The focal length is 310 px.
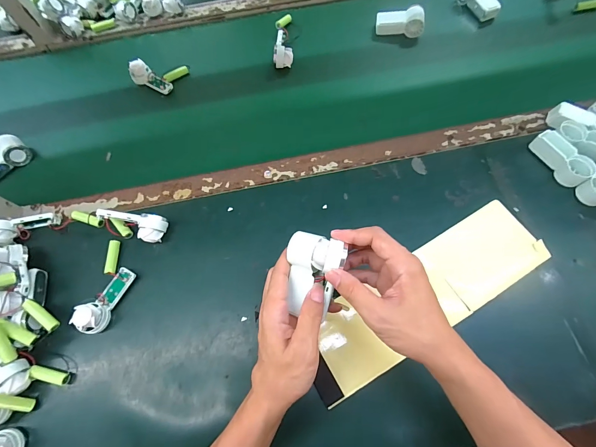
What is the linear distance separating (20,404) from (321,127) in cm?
61.3

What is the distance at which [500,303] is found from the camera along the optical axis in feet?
1.348

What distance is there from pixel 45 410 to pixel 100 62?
682 millimetres

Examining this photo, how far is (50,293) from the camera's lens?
1.463 feet

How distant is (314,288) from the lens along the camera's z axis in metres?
0.319

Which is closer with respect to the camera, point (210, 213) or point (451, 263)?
point (451, 263)

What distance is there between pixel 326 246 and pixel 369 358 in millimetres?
177

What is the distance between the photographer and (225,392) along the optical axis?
387mm

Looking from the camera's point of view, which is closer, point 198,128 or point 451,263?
point 451,263

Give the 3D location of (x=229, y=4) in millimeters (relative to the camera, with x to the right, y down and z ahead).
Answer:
(-154, -492, 688)

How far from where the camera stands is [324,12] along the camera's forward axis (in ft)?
2.182

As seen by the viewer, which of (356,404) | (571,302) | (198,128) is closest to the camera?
(356,404)

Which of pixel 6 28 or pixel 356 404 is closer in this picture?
pixel 356 404

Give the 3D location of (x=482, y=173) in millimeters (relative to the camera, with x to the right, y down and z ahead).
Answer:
(295, -81, 491)

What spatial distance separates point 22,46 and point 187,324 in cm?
74.1

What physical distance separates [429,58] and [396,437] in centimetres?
66.7

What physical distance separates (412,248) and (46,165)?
2.140ft

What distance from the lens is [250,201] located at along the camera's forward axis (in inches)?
19.39

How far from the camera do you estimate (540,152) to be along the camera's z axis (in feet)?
1.615

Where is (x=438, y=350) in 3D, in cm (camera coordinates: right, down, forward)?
(12.0, 10.8, 26.2)

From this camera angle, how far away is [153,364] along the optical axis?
1.332 ft

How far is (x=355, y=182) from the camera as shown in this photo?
0.494 metres

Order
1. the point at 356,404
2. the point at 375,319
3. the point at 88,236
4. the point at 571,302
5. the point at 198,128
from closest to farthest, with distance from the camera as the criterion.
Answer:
the point at 375,319 < the point at 356,404 < the point at 571,302 < the point at 88,236 < the point at 198,128
